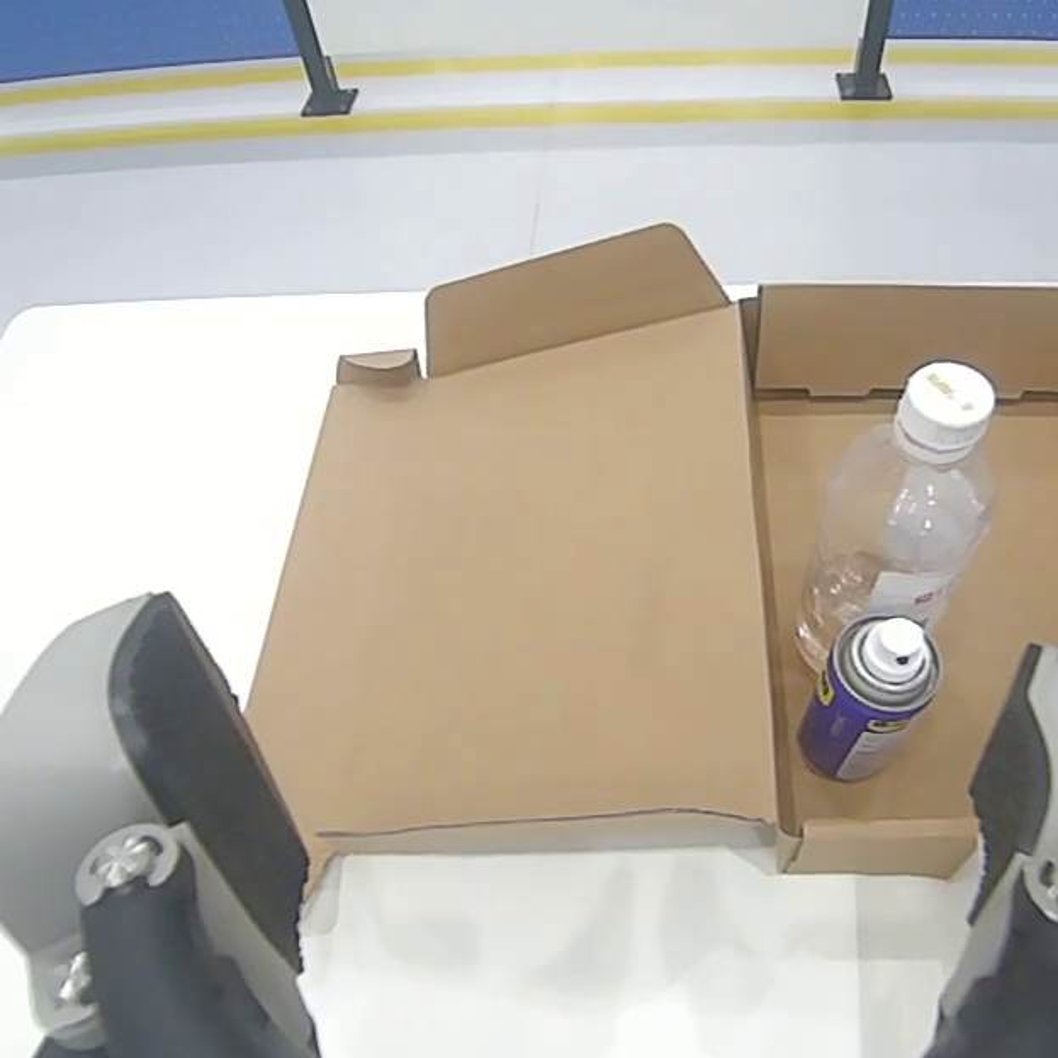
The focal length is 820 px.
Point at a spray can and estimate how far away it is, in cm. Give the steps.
Position in the image: (877, 680)
Edges: (821, 673), (911, 721)
Apparent size = √((911 - 821)² + (721 - 673)²) = 102 px
Physical size ≈ 3.9 cm
Distance from the camera = focal length · physical size / apparent size = 820 · 3.9 / 102 = 31.4 cm
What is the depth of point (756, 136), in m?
2.070
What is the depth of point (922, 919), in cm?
36.7
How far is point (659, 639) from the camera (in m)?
0.381
